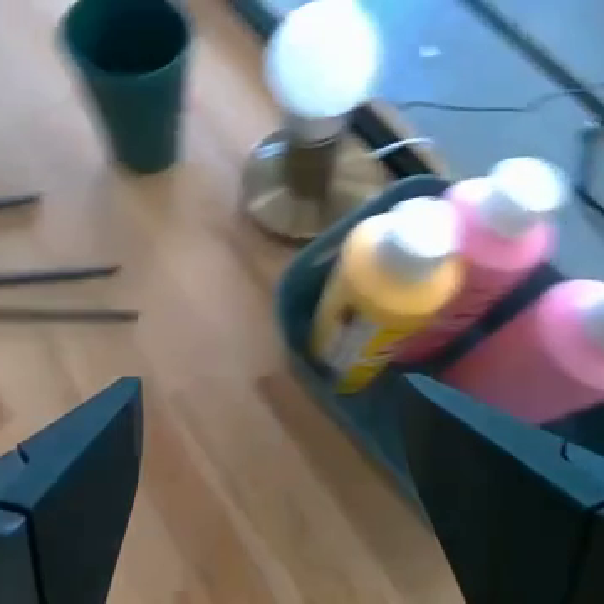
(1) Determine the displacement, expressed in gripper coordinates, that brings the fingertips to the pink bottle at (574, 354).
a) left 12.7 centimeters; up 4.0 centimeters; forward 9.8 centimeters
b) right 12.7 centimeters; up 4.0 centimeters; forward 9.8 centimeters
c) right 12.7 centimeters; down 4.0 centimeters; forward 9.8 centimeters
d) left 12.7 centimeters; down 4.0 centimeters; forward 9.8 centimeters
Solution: c
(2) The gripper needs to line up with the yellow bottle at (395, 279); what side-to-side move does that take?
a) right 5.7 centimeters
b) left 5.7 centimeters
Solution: a
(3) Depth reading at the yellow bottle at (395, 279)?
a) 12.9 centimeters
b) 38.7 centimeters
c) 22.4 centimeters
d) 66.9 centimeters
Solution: c
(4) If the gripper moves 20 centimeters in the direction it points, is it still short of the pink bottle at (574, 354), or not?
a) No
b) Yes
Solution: a
